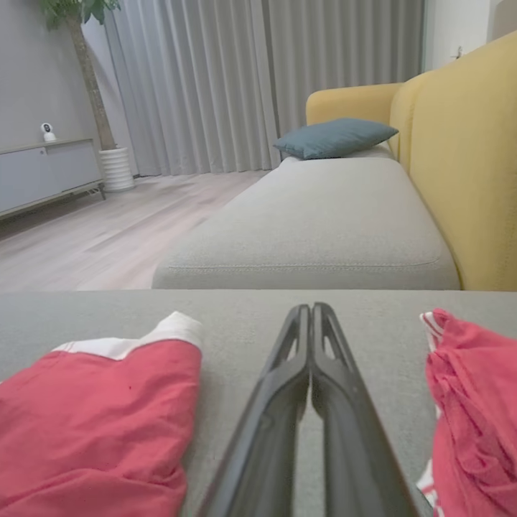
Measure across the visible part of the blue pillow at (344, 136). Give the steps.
Physical span ≈ 52.6 cm
Edges: (282, 150), (390, 126)
Span in the image = sqrt((390 - 282)^2 + (150 - 126)^2) = 111 px
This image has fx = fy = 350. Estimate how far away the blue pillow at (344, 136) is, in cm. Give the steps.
Depth = focal length * physical span / span in the image = 350 * 52.6 / 111 = 165.9 cm
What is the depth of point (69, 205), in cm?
294.0
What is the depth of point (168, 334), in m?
0.257
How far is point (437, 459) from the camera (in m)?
0.187
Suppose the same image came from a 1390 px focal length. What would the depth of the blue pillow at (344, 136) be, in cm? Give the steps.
Depth = focal length * physical span / span in the image = 1390 * 52.6 / 111 = 658.7 cm
